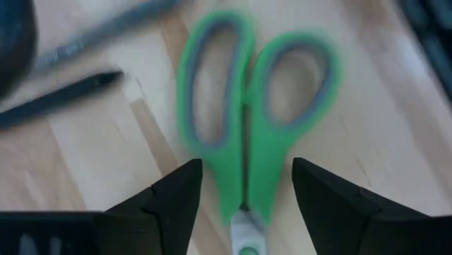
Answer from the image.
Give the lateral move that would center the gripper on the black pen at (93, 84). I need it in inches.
Left 2.7 in.
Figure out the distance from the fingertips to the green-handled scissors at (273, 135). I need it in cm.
Approx. 2.7 cm.
